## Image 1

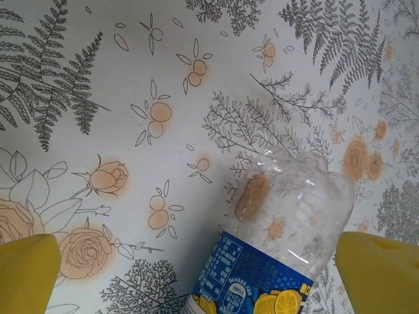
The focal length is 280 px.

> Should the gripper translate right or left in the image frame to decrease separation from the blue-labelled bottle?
right
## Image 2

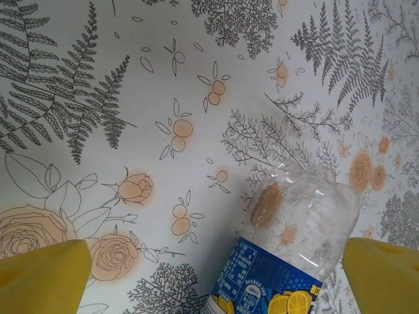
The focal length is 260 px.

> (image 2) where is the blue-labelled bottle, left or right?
right
